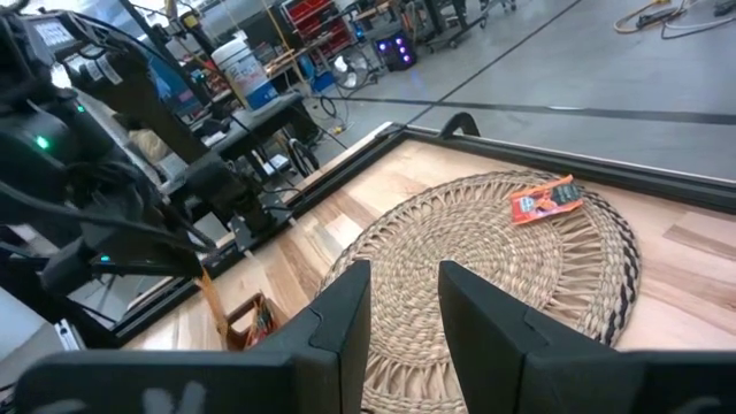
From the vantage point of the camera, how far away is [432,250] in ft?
1.59

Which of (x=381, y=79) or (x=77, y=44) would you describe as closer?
(x=77, y=44)

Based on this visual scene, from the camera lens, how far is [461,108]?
332.4cm

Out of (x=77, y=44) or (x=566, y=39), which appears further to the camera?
(x=566, y=39)

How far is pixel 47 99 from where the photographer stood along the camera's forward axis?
0.29 metres

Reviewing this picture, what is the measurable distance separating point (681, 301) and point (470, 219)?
0.24 metres

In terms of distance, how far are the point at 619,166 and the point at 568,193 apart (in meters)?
0.07

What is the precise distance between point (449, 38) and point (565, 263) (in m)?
5.23

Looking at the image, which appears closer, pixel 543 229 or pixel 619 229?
pixel 619 229

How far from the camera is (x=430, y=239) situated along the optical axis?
0.50 meters

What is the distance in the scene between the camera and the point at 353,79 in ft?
18.06

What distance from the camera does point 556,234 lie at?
0.40 meters

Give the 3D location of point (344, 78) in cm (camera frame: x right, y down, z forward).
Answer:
(-38.4, -194.1, 552.6)

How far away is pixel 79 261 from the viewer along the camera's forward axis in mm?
330

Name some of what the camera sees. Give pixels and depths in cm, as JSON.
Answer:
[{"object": "woven mat", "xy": [493, 270], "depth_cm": 40.6}, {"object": "lone sachet", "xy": [542, 198], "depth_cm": 44.7}]

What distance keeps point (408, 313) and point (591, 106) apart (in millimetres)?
2519

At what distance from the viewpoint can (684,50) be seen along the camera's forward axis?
2.39 meters

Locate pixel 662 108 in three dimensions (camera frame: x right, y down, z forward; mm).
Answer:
(1602, -555, 2027)
